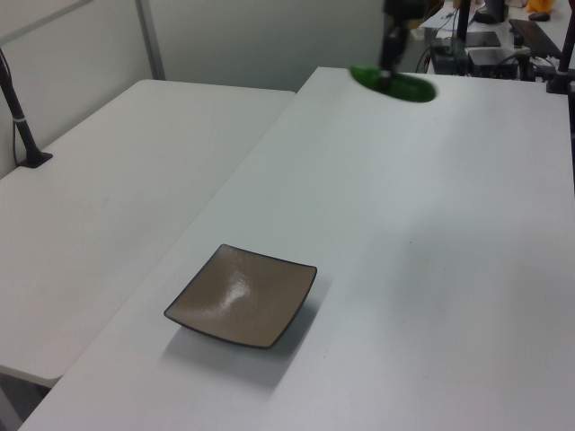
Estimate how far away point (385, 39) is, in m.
0.92
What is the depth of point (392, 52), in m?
0.93
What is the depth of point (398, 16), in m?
0.92
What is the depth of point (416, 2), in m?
0.91
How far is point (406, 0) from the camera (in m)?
0.91
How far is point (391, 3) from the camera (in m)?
0.92
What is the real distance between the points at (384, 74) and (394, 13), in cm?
10.4
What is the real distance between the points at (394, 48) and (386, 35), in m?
0.03
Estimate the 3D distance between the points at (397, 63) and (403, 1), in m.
0.13
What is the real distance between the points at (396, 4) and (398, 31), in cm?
4.3
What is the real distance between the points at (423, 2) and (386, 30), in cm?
7.6
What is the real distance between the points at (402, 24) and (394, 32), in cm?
2.1
